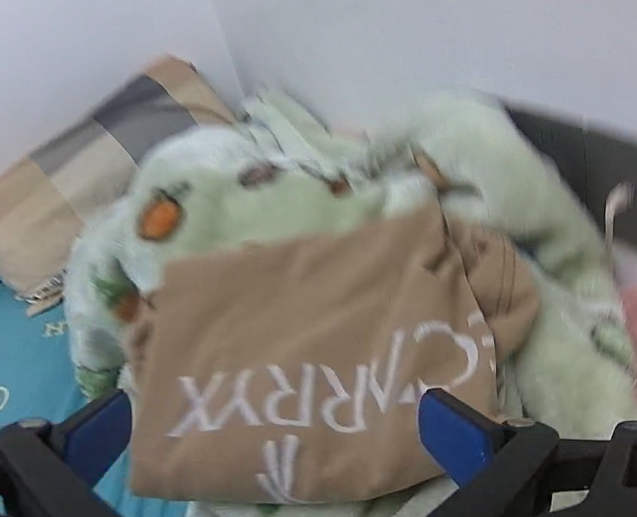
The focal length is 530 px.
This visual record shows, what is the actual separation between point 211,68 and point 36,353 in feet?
2.746

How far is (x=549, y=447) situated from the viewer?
8.1 centimetres

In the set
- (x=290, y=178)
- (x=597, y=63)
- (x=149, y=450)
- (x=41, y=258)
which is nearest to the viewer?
(x=149, y=450)

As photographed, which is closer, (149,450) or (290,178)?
(149,450)

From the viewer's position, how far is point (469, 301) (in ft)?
0.939

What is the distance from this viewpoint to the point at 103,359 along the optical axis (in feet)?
1.774

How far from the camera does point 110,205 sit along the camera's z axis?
3.321 feet

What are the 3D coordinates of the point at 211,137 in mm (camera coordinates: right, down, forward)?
(-110, -128, 533)

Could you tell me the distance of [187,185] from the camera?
1.466 feet

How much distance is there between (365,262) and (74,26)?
114.7 centimetres

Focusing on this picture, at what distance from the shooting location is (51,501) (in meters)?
0.061

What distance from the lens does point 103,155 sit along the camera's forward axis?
3.426 ft

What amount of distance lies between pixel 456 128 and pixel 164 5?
1.065m

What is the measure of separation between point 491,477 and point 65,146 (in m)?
1.183

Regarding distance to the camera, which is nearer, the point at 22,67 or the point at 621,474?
the point at 621,474

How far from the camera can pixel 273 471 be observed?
0.263m

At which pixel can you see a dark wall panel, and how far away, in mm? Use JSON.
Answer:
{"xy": [614, 187], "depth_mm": 351}

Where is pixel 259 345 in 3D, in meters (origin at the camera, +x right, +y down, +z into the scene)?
(-0.036, 0.053, 0.317)
